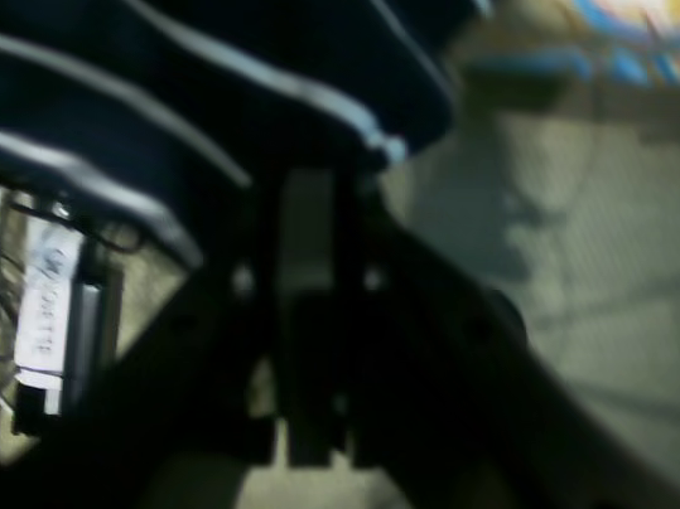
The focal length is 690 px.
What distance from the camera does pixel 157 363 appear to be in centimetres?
7.6

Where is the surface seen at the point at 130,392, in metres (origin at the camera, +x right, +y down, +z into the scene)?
(-0.022, 0.015, 0.072)

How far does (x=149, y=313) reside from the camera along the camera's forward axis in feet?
3.10

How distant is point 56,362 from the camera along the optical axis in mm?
873

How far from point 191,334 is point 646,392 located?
1034 millimetres

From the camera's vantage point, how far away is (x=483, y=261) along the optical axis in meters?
0.94

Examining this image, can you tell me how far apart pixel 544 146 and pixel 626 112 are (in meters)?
0.12

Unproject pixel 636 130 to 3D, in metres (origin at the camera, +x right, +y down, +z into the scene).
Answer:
(0.400, -0.168, 0.944)

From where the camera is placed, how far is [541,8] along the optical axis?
0.653 feet

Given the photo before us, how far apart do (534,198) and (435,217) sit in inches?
5.40

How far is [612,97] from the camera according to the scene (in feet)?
3.07

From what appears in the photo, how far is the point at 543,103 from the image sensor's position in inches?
36.55

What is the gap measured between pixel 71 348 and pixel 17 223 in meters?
0.17

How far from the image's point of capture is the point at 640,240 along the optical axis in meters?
0.96

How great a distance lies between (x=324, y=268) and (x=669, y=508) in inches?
2.01

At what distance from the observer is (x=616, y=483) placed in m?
0.06

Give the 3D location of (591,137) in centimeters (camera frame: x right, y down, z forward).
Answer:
(33.7, -15.7, 94.0)
